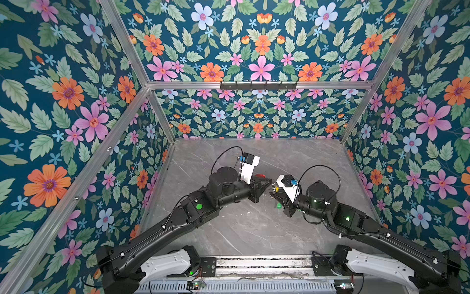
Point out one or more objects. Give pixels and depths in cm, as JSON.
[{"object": "aluminium base rail", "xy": [289, 266], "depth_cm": 76.9}, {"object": "white perforated cable duct", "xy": [164, 286], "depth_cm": 71.9}]
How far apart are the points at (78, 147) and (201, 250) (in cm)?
60.9
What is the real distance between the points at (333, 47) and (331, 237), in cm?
87.4
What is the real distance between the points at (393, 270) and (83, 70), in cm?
116.8
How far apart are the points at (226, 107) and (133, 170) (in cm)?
60.1
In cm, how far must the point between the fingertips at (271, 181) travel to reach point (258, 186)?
9.7
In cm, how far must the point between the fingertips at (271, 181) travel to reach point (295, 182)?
9.7
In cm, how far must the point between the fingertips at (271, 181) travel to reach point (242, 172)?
12.6
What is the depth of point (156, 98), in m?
1.022
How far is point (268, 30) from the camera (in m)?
0.762
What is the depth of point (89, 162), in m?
0.620
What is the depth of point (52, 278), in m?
0.515
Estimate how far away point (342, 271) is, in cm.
64.5
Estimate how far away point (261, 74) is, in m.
0.921
